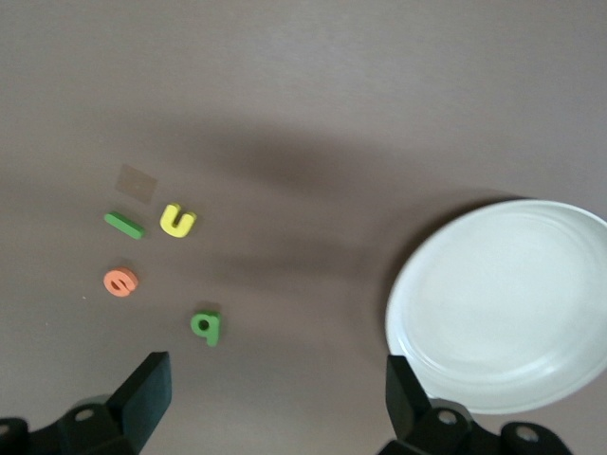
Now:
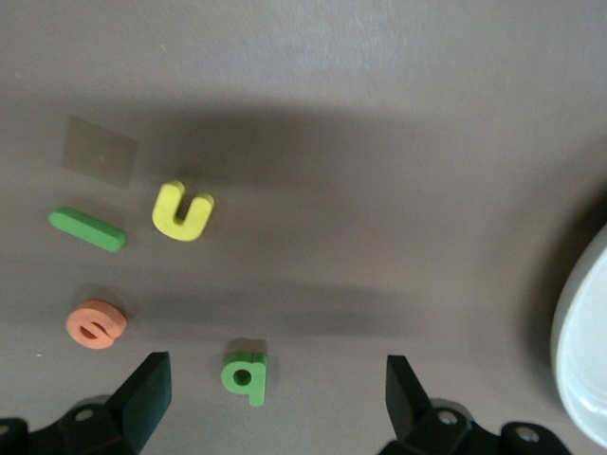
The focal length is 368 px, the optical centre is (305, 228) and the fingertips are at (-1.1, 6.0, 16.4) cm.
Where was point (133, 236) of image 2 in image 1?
[148, 231]
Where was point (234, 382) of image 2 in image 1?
[198, 327]
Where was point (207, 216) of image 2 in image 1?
[191, 224]
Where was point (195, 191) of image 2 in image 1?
[186, 209]
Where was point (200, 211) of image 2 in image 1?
[187, 221]
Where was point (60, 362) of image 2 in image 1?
[96, 303]
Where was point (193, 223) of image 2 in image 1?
[182, 227]
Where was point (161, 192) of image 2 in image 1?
[166, 209]
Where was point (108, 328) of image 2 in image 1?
[128, 284]
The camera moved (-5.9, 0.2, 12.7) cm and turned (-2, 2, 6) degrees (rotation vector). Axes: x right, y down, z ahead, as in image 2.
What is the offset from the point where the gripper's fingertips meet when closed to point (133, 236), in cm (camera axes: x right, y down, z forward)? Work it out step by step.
In image 1: (148, 231)
Lens distortion: small
Corrected for the turn = (148, 231) rotated by (2, -2, -6) degrees = (133, 235)
Disparity in y = 235 - 236 = -1 px, too small to triangulate
Depth ≈ 17.8 cm
Right of the camera = (x - centre x) * depth / focal length = (133 - 305) * 17.8 / 368 = -8.3 cm
Down from the camera = (y - centre y) * depth / focal length = (236 - 228) * 17.8 / 368 = 0.4 cm
From the fingertips = (right, down, depth) - fingertips = (-8.3, 0.4, 17.8) - (-1.1, 6.0, 16.4) = (-7.2, -5.6, 1.4) cm
Would the fingertips close on that exact spot? no
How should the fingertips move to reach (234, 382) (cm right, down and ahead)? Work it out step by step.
In image 1: (198, 327)
Lens distortion: small
Corrected for the turn = (198, 327) rotated by (2, -2, -6) degrees = (195, 326)
Disparity in y = 326 - 382 = -56 px
Pixels from centre = 326 - 228 = 98 px
Depth = (focal length * move down - pixels from centre * move ahead) / disparity = (368 * 0.2 - 98 * 12.7) / (-56) = (73.6 - 1244.6) / (-56) = -1171 / (-56) = 20.9 cm
Right of the camera = (x - centre x) * depth / focal length = (234 - 305) * 20.9 / 368 = -4.0 cm
Down from the camera = (y - centre y) * depth / focal length = (382 - 228) * 20.9 / 368 = 8.7 cm
From the fingertips = (right, down, depth) - fingertips = (-4.0, 8.7, 20.9) - (-1.1, 6.0, 16.4) = (-2.9, 2.7, 4.5) cm
Would the fingertips close on that exact spot? no
